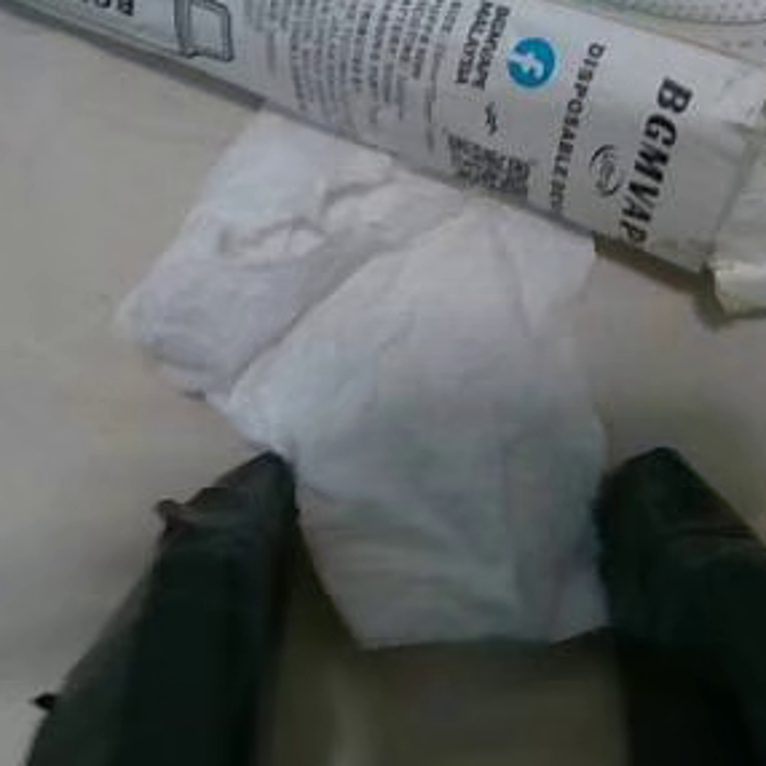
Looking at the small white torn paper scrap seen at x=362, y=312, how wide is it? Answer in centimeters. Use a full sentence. The true width of the small white torn paper scrap seen at x=362, y=312 is 4.2 centimeters.
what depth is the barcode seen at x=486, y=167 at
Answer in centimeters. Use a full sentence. The distance between the lens and the barcode seen at x=486, y=167 is 11.3 centimeters.
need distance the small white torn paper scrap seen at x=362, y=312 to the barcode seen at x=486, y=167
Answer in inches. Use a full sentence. As the crow flies, the small white torn paper scrap seen at x=362, y=312 to the barcode seen at x=486, y=167 is 0.8 inches.
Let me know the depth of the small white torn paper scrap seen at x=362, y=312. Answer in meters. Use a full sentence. From the lens, the small white torn paper scrap seen at x=362, y=312 is about 0.111 meters away.
